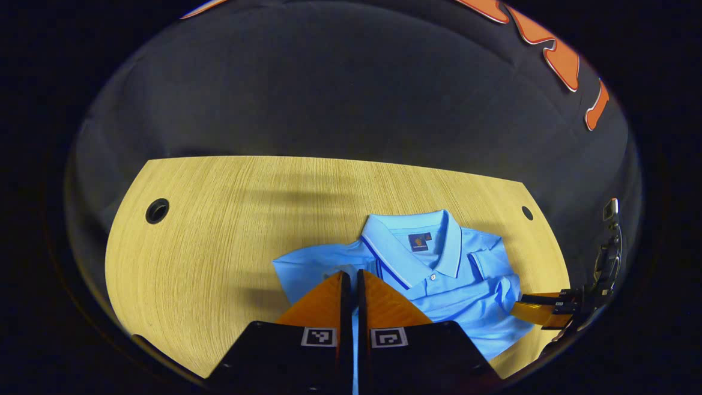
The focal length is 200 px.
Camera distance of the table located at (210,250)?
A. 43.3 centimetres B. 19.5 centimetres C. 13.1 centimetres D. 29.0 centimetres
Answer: B
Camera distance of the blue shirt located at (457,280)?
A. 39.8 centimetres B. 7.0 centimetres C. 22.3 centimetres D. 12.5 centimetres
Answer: C
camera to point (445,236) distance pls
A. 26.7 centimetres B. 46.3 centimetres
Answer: A
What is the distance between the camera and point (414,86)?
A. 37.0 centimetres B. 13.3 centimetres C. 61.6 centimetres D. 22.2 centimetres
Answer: D
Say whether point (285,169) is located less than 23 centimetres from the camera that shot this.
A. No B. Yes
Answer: A
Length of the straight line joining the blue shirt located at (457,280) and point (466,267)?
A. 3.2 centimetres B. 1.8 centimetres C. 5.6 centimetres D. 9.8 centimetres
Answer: A
